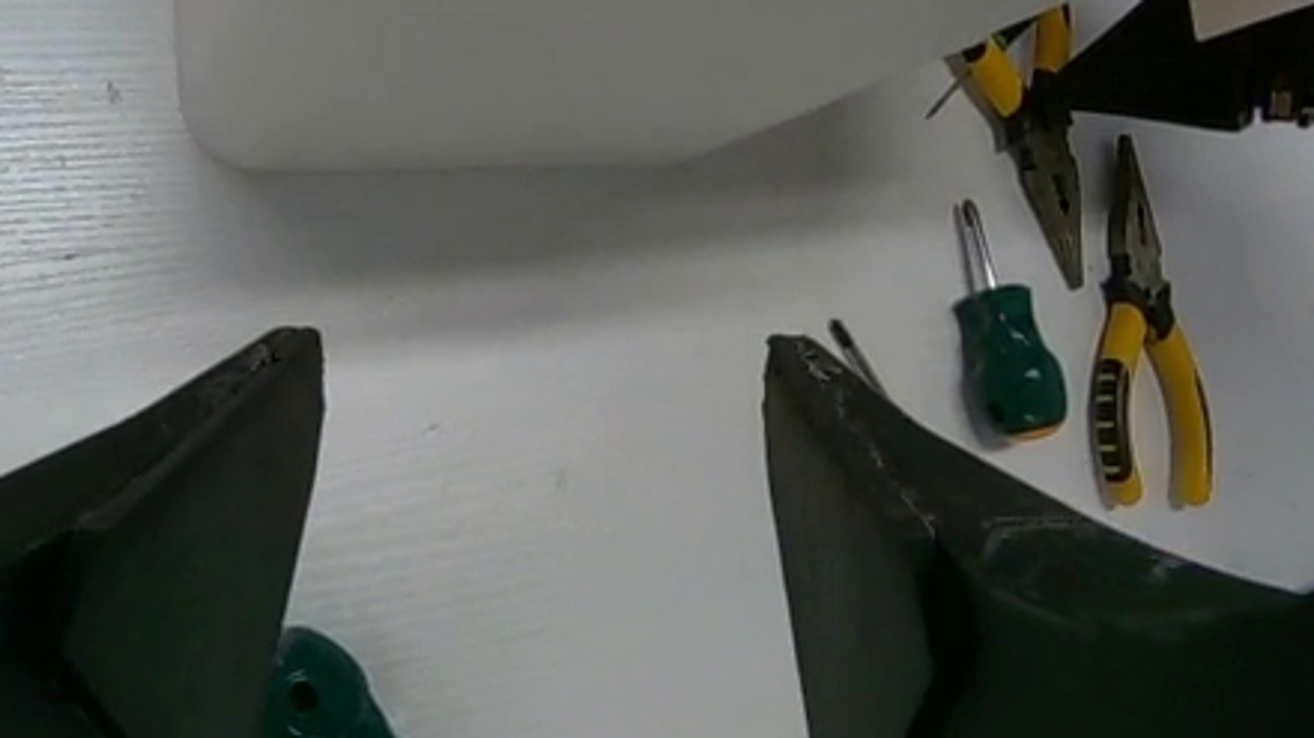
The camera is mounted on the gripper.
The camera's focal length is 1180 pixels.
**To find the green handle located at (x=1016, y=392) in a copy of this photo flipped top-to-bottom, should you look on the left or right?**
right

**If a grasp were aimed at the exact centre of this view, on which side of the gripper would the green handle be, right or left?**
right

